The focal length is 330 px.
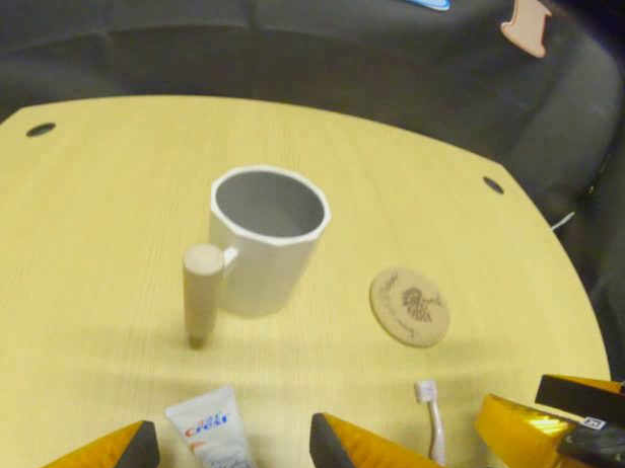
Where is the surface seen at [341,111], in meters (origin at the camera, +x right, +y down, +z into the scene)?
(0.079, -0.309, 0.674)

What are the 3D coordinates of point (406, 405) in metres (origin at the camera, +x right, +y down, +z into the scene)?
(0.087, 0.150, 0.221)

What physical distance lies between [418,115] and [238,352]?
0.719m

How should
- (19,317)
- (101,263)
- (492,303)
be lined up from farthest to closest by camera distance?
(492,303), (101,263), (19,317)

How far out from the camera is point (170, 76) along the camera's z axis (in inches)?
22.15

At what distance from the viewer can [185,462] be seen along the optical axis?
0.140 meters

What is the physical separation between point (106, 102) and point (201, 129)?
0.845 ft

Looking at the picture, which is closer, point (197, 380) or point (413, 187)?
point (197, 380)

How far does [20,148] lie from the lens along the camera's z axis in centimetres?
33.6

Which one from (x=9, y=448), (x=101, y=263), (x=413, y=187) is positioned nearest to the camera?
(x=9, y=448)

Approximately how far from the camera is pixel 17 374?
13.4cm

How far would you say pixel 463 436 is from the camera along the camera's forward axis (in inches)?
8.29

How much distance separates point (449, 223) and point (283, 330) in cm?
31.6

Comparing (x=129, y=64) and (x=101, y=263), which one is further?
(x=129, y=64)

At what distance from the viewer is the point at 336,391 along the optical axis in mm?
214

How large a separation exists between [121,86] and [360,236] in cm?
61.5

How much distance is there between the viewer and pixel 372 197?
426 millimetres

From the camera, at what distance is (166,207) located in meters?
0.305

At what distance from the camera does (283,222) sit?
0.863 ft

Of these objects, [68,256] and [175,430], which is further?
[68,256]

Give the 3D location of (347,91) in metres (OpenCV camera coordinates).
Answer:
(0.096, -0.355, 0.646)

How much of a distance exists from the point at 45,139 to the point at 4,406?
0.460 m

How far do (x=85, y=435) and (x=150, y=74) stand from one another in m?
0.714
